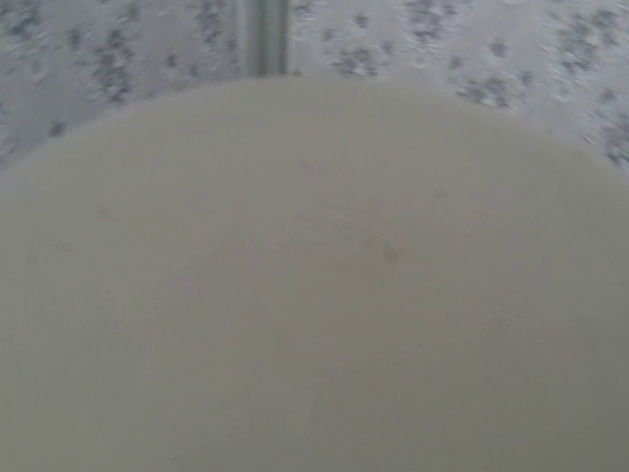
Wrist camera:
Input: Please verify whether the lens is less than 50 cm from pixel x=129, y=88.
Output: yes
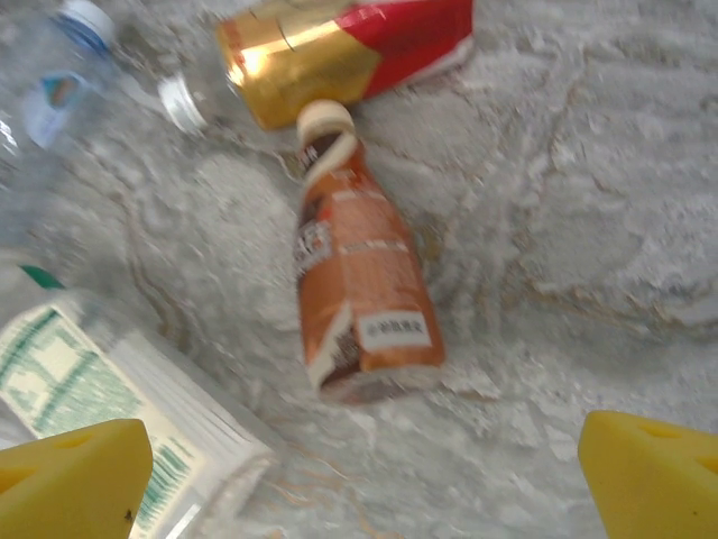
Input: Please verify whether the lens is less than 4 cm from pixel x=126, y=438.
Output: no
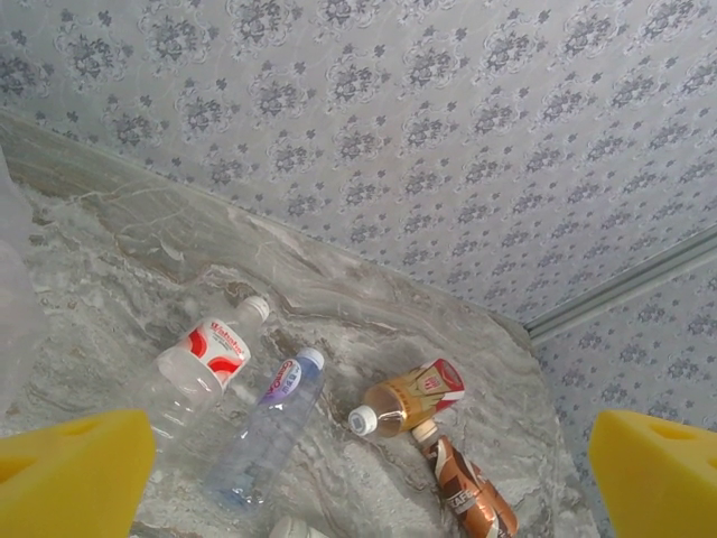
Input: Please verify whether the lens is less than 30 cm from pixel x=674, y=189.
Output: no
